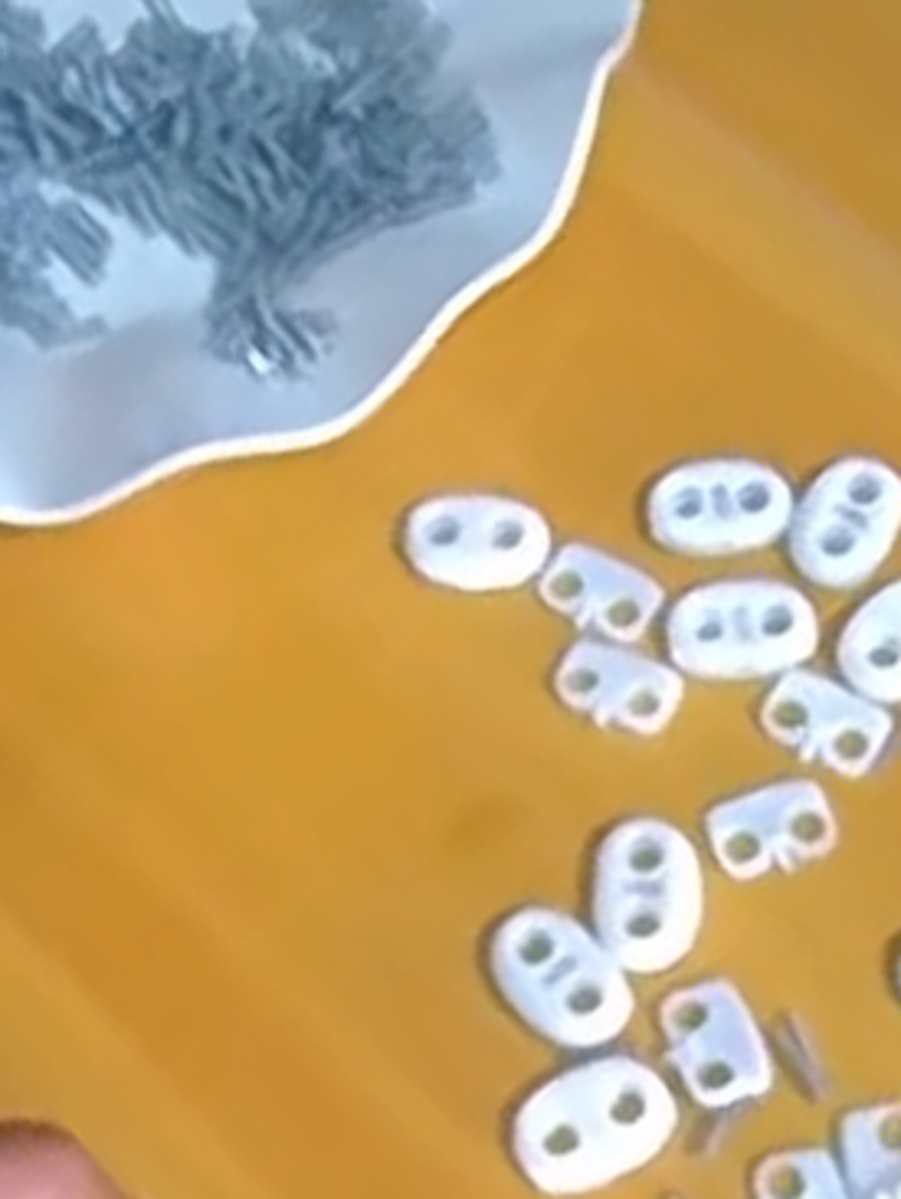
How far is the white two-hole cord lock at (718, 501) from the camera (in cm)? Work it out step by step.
Endpoints: (642, 507), (793, 507)
True span ≈ 2.4 cm
Span in the image = 793 - 642 = 151 px
Focal length ≈ 2590 px
Distance from the camera = focal length · true span / span in the image = 2590 · 2.4 / 151 = 41.2 cm
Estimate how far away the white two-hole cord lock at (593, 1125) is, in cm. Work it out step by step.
Endpoints: (517, 1167), (666, 1082)
True span ≈ 2.4 cm
Span in the image = √((666 - 517)² + (1167 - 1082)²) = 172 px
Distance from the camera = focal length · true span / span in the image = 2590 · 2.4 / 172 = 36.1 cm
